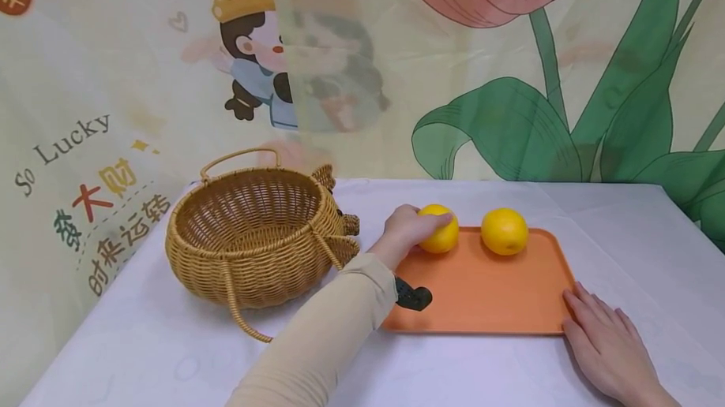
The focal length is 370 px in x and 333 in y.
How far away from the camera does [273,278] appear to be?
1.602 ft

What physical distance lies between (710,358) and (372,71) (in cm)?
65.7

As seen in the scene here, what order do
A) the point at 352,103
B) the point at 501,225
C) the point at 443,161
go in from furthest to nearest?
the point at 443,161 → the point at 352,103 → the point at 501,225

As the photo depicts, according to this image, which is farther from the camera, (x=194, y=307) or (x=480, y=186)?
(x=480, y=186)

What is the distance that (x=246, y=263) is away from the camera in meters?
0.47

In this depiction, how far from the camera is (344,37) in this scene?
0.56m

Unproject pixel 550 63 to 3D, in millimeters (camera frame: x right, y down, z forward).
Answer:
(309, -258, 568)

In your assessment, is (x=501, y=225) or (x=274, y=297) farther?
(x=501, y=225)

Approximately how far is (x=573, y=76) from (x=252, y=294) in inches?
24.67

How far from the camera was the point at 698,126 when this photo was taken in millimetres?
608

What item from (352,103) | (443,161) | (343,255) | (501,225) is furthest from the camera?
(443,161)

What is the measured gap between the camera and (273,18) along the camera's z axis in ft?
1.83

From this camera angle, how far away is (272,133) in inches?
28.14

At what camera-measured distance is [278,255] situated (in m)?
0.48

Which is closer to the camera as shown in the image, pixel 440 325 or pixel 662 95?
pixel 440 325

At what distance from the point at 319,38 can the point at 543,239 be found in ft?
1.71

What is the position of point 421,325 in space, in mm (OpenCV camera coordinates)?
(83, 188, 518)

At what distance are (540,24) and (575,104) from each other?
18.5 cm

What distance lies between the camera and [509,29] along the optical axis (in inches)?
20.92

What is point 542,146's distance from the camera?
2.295ft

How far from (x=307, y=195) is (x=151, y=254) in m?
0.26

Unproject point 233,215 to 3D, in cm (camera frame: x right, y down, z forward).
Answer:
(-21.6, 2.2, 66.8)

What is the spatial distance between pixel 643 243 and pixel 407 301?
45.8 cm
